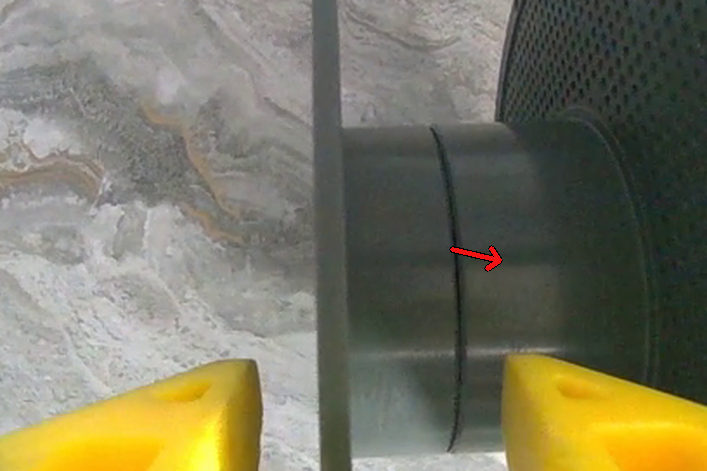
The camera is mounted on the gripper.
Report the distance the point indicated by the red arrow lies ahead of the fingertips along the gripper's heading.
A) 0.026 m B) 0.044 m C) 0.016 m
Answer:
A
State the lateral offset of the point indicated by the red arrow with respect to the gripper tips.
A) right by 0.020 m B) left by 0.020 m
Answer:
A
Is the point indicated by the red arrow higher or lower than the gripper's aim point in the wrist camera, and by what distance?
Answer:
up by 0.003 m
